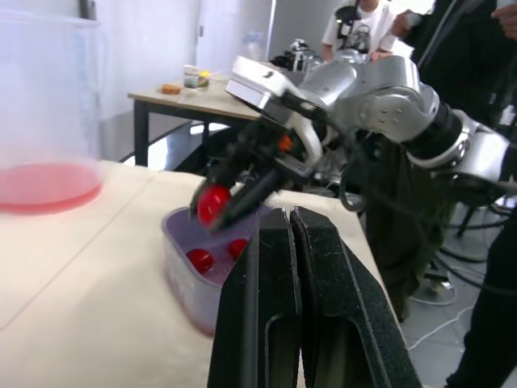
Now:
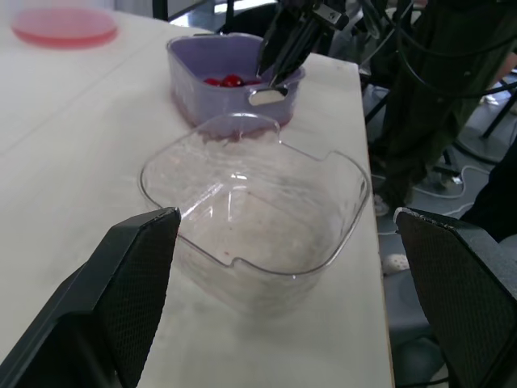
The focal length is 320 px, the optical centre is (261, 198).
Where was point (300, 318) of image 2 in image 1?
out of view
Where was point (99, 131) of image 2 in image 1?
[73, 341]
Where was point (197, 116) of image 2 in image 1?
[197, 314]
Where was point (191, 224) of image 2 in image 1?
out of view
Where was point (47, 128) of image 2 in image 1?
[0, 346]
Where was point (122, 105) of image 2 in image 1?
[104, 292]
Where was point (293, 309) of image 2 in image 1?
out of view
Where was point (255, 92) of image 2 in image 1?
hidden
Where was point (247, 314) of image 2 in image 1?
out of view
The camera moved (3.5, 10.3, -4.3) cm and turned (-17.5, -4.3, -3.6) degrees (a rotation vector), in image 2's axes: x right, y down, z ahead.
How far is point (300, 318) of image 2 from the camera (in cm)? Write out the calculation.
Same point in image 1: out of view, so can't triangulate
Estimated depth: about 24.0 cm
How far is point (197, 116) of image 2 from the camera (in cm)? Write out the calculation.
Same point in image 1: (197, 314)
Lens distortion: small
Without the rotation = (197, 314) rotated by (17.5, 4.3, 3.6) degrees = (221, 208)
Shift in y = 208 - 116 = 92 px
Pixels from centre = 208 - 198 = 10 px
Depth = (focal length * move down - pixels from centre * move ahead) / shift = (320 * 10.3 - 10 * (-4.3)) / 92 = (3296 - (-43)) / 92 = 3339 / 92 = 36.3 cm
